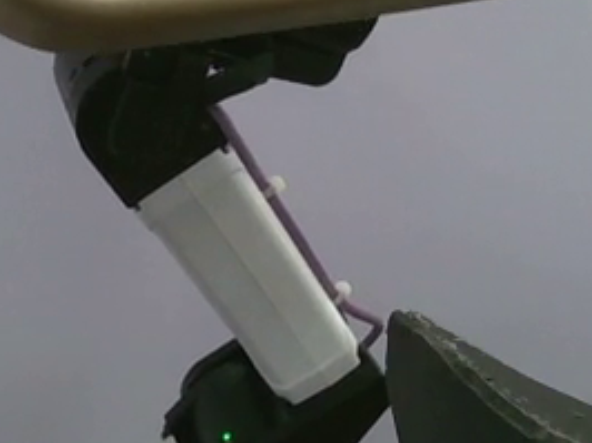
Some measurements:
whats closer to the camera point x=154, y=67 or point x=261, y=190
Reply in plain English. -> Point x=154, y=67 is closer to the camera.
Using depth, how far is point x=150, y=408 from point x=30, y=176 in mm? No need to be exact. Reply in plain English. -> Straight line: 272 mm.
Relative to point x=196, y=214, how far back does point x=150, y=408 sit in mm? No need to be exact. Reply in plain English. -> It's 486 mm farther away.
distance from camera to point x=230, y=404 in mm? No need to be exact. Reply in plain English. -> The depth is 527 mm.
Please compute the straight-line distance between point x=230, y=404 and point x=196, y=214. [mm] No need to be exact. Reply in plain English. -> 160 mm or so.
Tell me how far into the scene point x=544, y=335 sits, measured from the camera. [mm] No need to be exact. Reply in plain English. -> 852 mm, roughly.
Tell me how far into the scene point x=30, y=176 sits, measured from the camera. [mm] No need to be exact. Reply in plain English. -> Roughly 880 mm.
